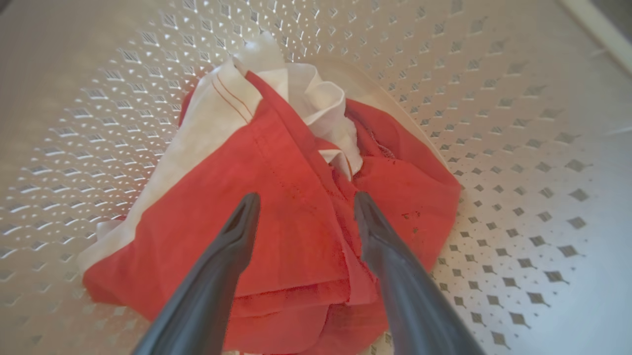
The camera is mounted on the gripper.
Pixel <71, 316> and pixel <107, 339>: distance?
A) 1 in
B) 2 in
A

Can you tell if pixel <66, 255> is more than 10 in away from the camera?
A) Yes
B) No
B

In this picture, how far from the camera is pixel <125, 332>?
A) 5 in
B) 7 in
B

Need depth of pixel <112, 336> from the camera.
A) 7 in
B) 3 in
A

Pixel <107, 315> is how far from the camera?
A) 11 in
B) 7 in
B

How far is pixel <56, 336> from me, looking through this camera?
A) 10 in
B) 6 in
B

What distance is pixel <107, 339> from the camera at?
A) 15 in
B) 4 in
C) 6 in
D) 10 in
C

